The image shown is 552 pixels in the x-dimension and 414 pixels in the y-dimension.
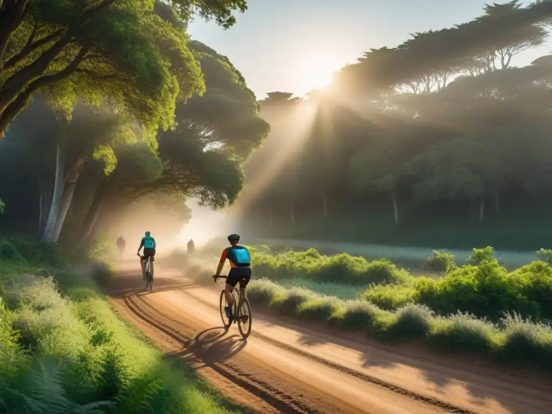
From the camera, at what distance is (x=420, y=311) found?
371 inches

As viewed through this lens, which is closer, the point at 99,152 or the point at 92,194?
the point at 99,152

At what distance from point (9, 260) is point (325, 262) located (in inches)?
520

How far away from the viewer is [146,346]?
7.96m

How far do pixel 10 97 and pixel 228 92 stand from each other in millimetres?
20244

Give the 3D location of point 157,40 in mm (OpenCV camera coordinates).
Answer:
(-3124, -4385, 11391)

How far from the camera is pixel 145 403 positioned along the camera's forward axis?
4254mm

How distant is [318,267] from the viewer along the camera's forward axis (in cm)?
2059

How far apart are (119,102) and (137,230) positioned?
56.5 metres

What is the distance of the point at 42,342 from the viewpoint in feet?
19.7

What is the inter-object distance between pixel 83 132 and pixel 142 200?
31.0 m

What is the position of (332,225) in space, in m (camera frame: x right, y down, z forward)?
(6.43, 2.06, 49.44)

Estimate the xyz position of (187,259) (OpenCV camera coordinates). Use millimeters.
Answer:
(-5901, 3483, 29016)

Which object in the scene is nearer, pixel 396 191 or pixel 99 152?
pixel 99 152

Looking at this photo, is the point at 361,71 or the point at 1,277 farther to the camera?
the point at 361,71

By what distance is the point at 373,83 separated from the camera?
4491 cm

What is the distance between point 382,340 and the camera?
9.12 meters

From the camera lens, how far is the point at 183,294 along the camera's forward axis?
15.4 meters

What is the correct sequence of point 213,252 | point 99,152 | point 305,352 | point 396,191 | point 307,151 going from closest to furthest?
1. point 305,352
2. point 99,152
3. point 213,252
4. point 396,191
5. point 307,151

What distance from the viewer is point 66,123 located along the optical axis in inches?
846

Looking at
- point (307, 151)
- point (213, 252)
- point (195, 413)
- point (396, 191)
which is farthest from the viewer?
point (307, 151)

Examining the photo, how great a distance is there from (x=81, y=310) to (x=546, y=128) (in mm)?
38881

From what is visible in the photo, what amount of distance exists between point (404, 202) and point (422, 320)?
37.1 meters
